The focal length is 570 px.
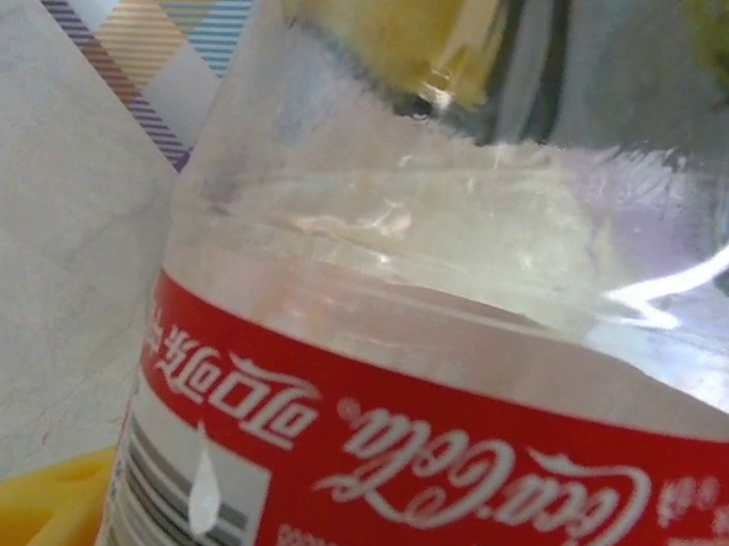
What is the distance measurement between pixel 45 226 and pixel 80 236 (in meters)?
0.03

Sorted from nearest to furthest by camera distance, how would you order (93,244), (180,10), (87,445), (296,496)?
1. (296,496)
2. (87,445)
3. (93,244)
4. (180,10)

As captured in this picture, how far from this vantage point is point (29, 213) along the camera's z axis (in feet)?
1.30

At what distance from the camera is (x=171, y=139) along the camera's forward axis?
0.66 metres

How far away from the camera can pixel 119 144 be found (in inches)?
20.87

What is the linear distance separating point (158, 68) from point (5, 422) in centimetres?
46.0

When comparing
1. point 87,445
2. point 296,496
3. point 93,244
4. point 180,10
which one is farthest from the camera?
point 180,10

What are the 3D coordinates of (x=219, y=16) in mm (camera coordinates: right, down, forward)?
(-157, -278, 596)

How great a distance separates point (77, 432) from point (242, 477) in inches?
13.16

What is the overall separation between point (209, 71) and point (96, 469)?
61.6cm

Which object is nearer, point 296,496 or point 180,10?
point 296,496

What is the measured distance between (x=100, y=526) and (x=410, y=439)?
1.51 inches

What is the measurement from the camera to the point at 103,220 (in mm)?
454

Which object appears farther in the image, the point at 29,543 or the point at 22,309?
the point at 22,309

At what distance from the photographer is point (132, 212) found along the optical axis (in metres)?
0.49

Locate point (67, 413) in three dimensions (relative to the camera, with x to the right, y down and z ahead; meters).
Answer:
(-0.181, 0.086, 0.334)

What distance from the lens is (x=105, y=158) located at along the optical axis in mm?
499

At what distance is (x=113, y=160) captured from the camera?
0.51 meters

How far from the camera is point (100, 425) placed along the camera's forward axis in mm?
348

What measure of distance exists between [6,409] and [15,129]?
0.799ft

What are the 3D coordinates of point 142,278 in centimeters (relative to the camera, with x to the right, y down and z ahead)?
(-18.0, 0.5, 45.1)

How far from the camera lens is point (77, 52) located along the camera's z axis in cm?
56.2
